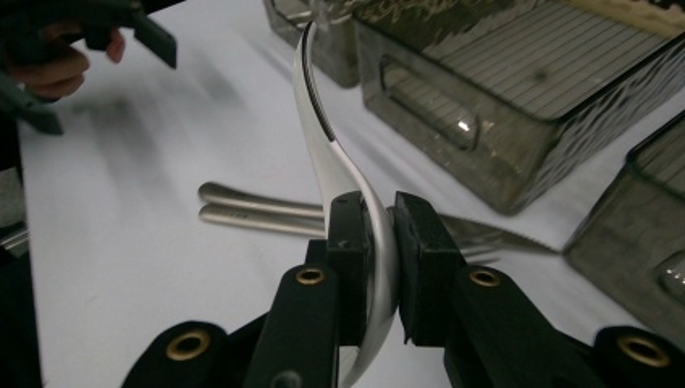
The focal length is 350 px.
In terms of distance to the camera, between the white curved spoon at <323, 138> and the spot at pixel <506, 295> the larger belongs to the white curved spoon at <323, 138>.
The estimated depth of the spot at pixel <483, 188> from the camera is 0.210 m.
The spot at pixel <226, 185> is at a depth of 0.258 m.
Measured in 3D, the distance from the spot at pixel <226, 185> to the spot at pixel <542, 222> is 0.210 m.
